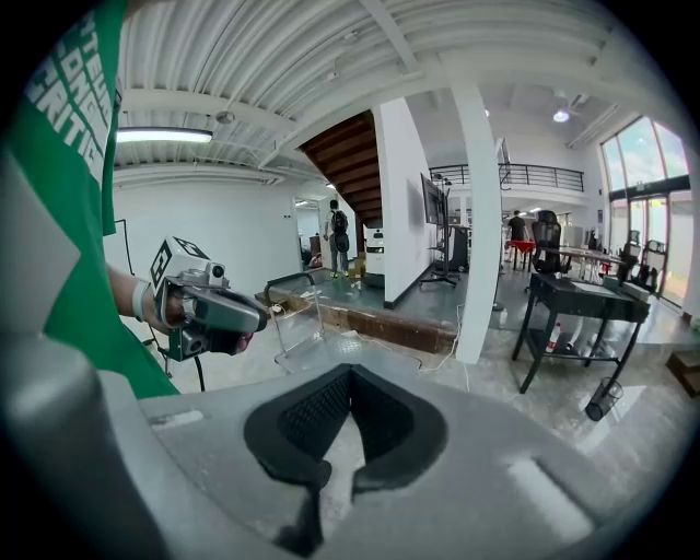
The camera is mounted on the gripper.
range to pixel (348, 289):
270 centimeters
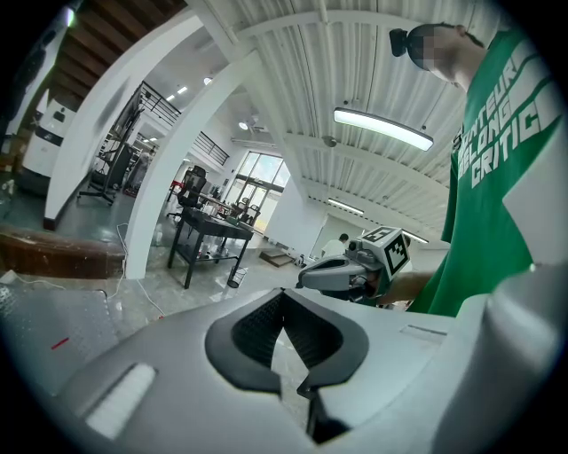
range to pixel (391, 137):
137 centimeters
